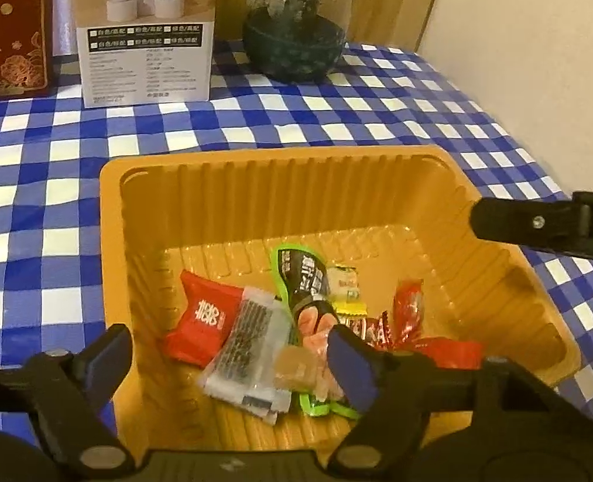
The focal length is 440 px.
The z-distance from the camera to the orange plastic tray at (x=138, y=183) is 26.2 cm.
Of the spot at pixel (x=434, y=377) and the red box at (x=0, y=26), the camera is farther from the red box at (x=0, y=26).
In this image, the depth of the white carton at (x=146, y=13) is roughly 33.8 cm.
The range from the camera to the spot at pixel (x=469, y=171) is 46.1 cm.
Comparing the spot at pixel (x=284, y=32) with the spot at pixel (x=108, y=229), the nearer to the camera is the spot at pixel (x=108, y=229).
